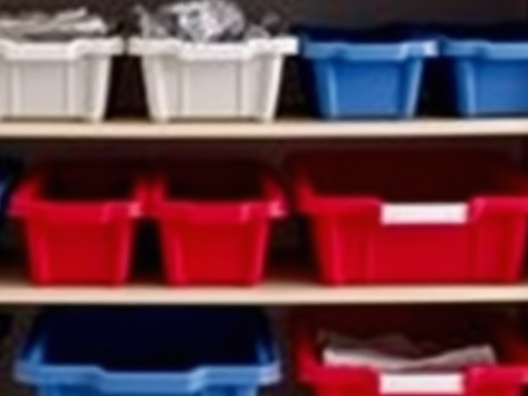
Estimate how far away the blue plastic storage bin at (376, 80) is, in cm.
205.7
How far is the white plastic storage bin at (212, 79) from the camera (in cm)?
204.5
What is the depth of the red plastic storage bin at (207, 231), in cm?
207.4
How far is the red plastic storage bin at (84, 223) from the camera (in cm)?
207.6
